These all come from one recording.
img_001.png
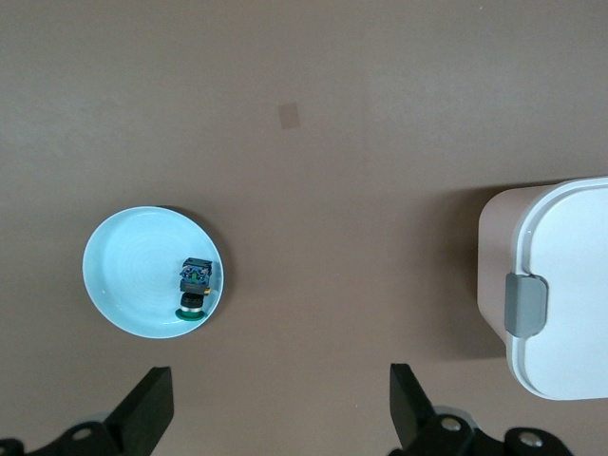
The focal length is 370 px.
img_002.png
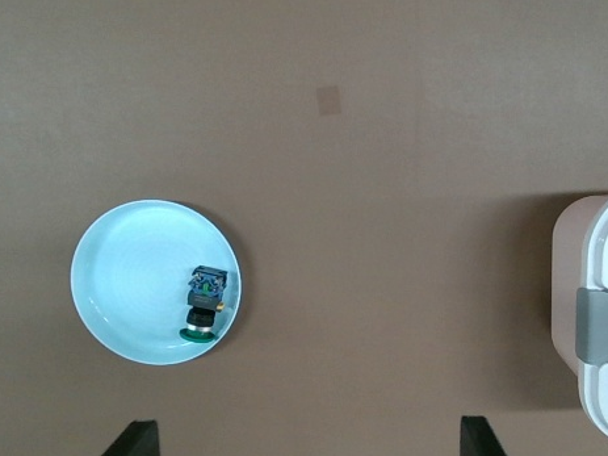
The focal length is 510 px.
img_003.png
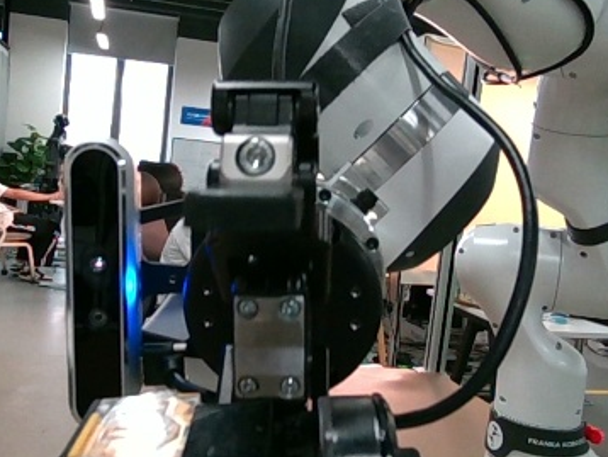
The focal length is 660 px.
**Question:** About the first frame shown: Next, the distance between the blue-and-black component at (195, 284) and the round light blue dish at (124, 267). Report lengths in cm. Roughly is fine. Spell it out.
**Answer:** Eleven centimetres

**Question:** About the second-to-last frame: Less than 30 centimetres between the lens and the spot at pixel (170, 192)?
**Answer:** No

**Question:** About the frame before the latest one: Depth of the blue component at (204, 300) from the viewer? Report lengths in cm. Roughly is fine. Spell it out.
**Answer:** Fifty-five centimetres

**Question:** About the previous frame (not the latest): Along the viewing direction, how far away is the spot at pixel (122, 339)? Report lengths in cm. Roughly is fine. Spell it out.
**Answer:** Fifty-nine centimetres

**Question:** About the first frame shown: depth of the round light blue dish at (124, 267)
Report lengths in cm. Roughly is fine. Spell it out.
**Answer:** Fifty centimetres

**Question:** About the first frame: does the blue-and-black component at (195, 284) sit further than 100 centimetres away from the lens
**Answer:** No

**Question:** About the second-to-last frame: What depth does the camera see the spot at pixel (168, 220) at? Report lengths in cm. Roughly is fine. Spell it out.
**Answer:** Fifty-seven centimetres

